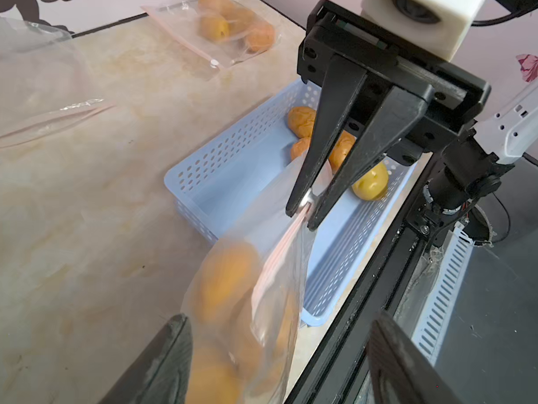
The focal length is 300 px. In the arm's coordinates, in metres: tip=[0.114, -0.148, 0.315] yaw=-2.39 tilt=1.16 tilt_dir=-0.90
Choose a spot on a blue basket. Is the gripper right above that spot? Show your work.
Blue basket: at (217, 180)
Going straight down, the gripper lands at: (225, 397)
Error right in the picture ~ -0.042 m
Error up in the picture ~ 0.269 m
Picture right, in the arm's axes = (cos(yaw), sin(yaw)) = (cos(-2.39), sin(-2.39)) = (-0.731, -0.683)
Picture up, in the arm's axes = (-sin(yaw), cos(yaw)) = (0.683, -0.731)
Move = error right * picture right + error up * picture up = -0.042 * (-0.731, -0.683) + 0.269 * (0.683, -0.731) = (0.214, -0.168) m
New position = tip + move = (0.114, -0.148) + (0.214, -0.168) = (0.328, -0.316) m
Length of the move = sqrt(0.214**2 + (-0.168)**2) = 0.272 m
Lined up (within 0.02 m)? 0.272 >= 0.02, so no
